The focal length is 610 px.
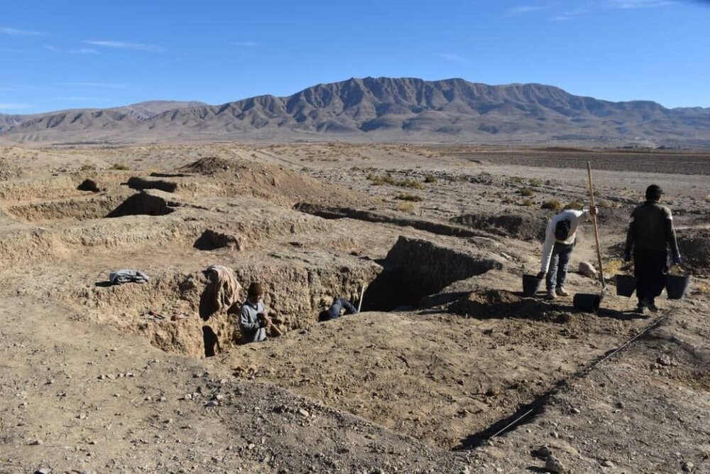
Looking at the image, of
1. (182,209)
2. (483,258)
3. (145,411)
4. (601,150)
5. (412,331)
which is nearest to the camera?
(145,411)

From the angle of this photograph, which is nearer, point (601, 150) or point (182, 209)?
point (182, 209)

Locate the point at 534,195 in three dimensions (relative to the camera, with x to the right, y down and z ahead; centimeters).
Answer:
(796, -185, 2692)

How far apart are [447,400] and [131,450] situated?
2756mm

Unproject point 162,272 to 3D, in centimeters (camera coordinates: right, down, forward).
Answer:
(-286, 53, 902)

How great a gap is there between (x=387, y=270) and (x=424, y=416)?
19.4 feet

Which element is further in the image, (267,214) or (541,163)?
(541,163)

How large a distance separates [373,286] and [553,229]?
3724mm

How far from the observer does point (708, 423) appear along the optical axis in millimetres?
5074

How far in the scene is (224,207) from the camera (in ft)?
44.2

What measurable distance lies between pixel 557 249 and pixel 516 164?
146ft

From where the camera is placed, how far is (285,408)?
4969mm

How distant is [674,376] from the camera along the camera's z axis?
239 inches

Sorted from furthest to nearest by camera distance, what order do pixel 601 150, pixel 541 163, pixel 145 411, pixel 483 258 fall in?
pixel 601 150, pixel 541 163, pixel 483 258, pixel 145 411

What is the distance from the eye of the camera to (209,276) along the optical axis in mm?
9086

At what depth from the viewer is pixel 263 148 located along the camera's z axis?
6381 cm

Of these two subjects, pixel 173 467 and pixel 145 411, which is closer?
pixel 173 467

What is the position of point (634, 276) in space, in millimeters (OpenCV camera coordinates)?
(3663, 521, 7984)

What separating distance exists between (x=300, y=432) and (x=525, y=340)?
3438mm

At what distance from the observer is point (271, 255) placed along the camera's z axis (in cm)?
1067

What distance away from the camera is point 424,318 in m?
7.92

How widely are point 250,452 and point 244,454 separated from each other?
0.05 metres

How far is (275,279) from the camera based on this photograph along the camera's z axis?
979cm
